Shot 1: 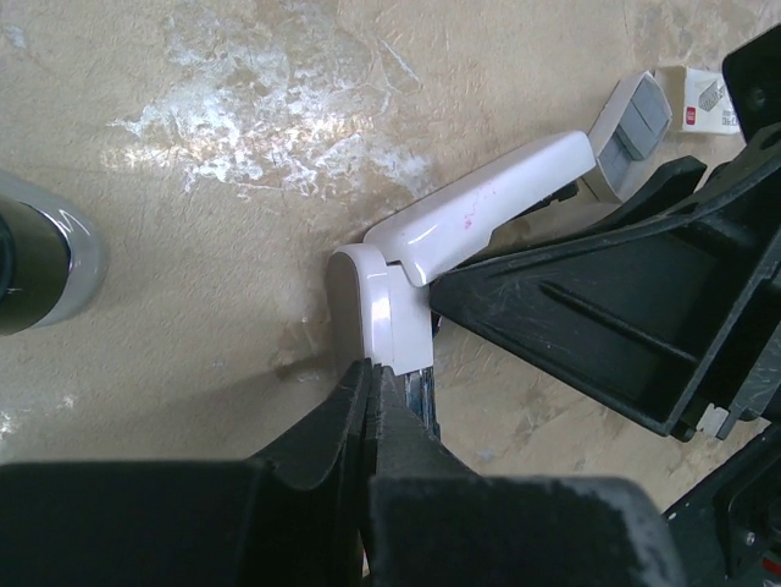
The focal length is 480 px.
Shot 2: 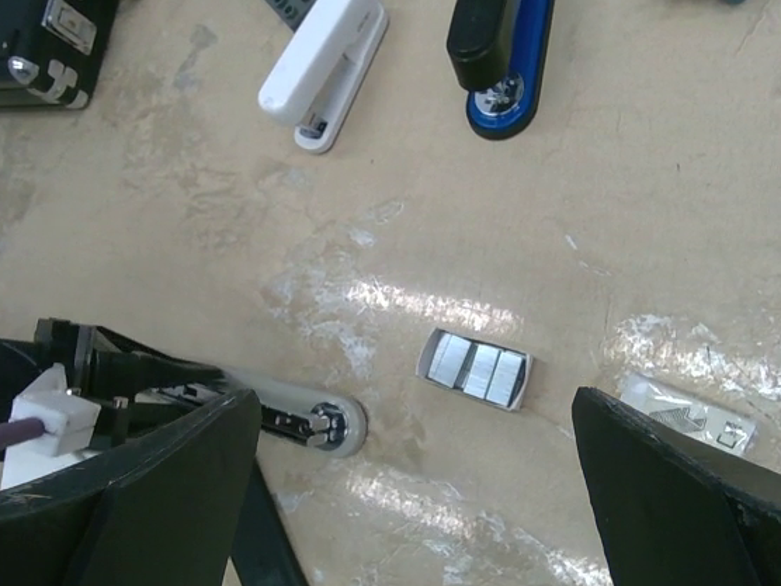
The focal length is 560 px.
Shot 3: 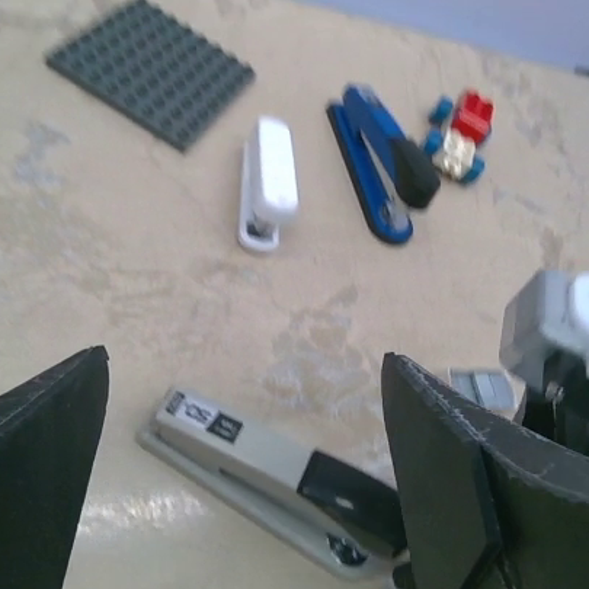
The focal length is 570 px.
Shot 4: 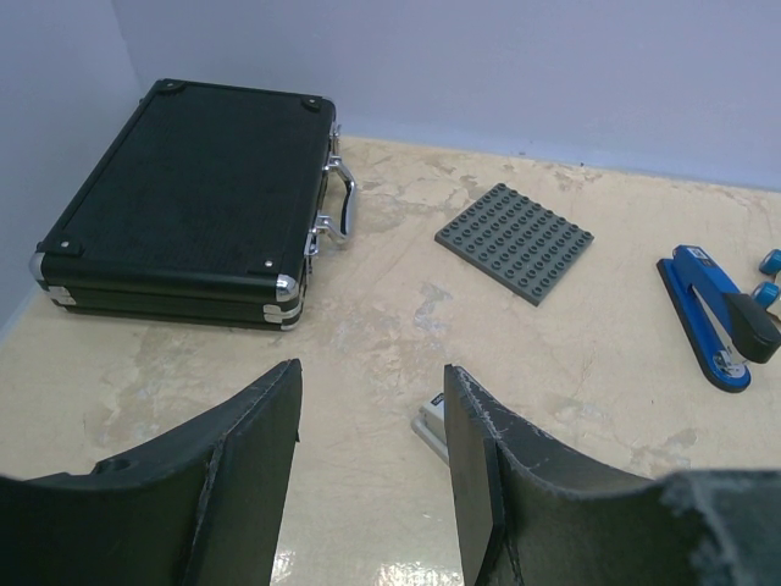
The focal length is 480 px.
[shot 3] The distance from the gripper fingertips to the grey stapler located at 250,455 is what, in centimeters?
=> 15.0 centimetres, roughly.
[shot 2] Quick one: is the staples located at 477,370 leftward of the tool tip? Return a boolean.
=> False
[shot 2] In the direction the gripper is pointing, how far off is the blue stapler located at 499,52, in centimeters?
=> 19.2 centimetres.
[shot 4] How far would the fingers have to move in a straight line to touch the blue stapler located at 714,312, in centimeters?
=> That's about 40.5 centimetres.
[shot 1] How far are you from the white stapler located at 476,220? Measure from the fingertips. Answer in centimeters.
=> The gap is 6.3 centimetres.
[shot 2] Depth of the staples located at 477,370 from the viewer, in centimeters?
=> Depth: 28.7 centimetres.
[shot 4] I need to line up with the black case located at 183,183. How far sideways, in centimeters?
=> Roughly 18.4 centimetres to the left.
